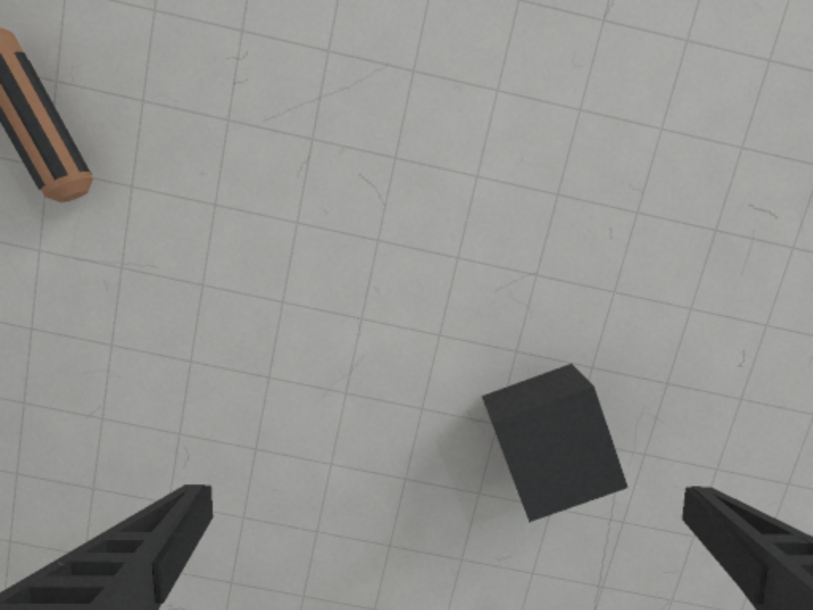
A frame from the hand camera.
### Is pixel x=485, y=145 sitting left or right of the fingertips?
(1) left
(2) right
2

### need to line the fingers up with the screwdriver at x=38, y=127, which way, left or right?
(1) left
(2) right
1

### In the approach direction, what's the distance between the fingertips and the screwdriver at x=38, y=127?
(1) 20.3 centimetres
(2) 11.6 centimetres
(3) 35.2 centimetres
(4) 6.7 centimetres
4

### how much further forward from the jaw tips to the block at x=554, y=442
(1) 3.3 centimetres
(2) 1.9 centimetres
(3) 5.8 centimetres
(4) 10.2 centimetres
3

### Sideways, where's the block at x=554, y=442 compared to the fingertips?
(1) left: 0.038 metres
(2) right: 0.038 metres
2

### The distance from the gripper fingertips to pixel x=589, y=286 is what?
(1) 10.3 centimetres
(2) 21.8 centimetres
1

